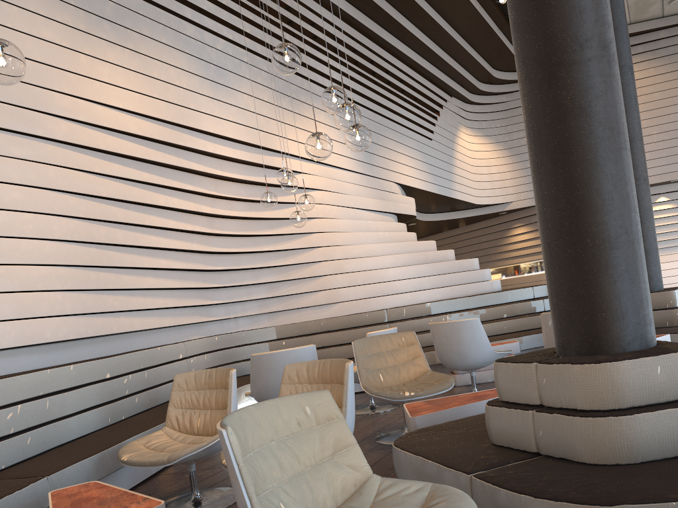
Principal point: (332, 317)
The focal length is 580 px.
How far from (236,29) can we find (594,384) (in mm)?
5730

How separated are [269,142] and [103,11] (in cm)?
220

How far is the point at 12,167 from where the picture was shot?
388cm

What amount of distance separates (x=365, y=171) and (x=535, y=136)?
6350 mm

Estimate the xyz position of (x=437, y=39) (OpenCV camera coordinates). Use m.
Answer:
(1.93, -5.08, 10.66)

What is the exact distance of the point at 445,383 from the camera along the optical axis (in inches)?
164

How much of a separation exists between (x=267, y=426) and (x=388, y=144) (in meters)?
8.16

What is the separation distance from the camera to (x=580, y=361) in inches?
83.9

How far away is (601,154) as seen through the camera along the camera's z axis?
7.21ft

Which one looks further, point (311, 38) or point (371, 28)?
point (371, 28)

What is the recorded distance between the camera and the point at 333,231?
7.46 m

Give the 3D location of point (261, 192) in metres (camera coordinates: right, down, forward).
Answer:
(-0.80, -1.41, 6.61)

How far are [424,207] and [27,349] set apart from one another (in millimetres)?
10020

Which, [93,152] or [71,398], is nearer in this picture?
[71,398]

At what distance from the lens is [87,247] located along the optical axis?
4466 mm

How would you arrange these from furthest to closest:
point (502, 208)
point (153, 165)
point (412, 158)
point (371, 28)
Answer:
point (502, 208)
point (412, 158)
point (371, 28)
point (153, 165)

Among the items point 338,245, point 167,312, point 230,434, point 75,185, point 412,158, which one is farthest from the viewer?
point 412,158

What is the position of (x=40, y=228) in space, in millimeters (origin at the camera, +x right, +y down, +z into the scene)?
(-2018, -612, 4033)

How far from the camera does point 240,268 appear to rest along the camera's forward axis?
6.76m

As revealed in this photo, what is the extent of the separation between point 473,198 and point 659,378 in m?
11.8

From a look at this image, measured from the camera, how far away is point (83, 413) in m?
4.24

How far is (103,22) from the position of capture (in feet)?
15.3

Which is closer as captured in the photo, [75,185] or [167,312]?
[75,185]
